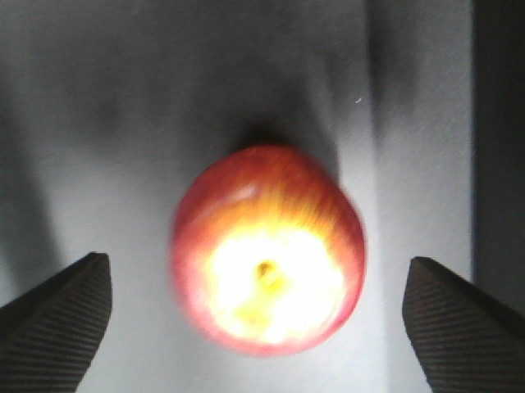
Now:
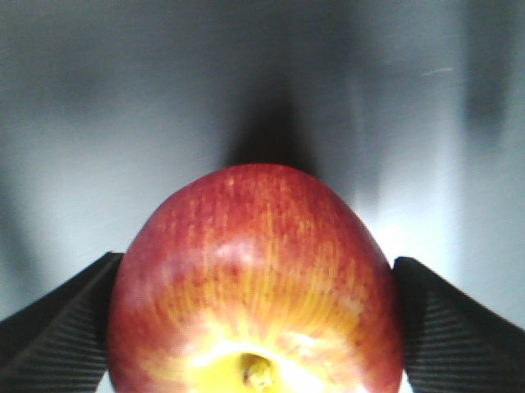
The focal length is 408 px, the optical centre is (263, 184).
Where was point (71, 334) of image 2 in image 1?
on the gripper
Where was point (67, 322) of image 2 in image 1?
on the gripper
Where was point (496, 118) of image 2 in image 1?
[379, 131]
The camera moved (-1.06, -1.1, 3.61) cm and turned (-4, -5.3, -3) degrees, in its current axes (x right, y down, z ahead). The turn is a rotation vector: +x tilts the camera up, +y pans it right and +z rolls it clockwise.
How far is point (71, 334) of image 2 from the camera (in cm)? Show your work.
Match in image 1: it moves with the camera, so can't triangulate
Depth ≈ 8.6 cm
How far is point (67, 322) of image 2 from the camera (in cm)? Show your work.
Match in image 1: it moves with the camera, so can't triangulate
Depth ≈ 8.4 cm
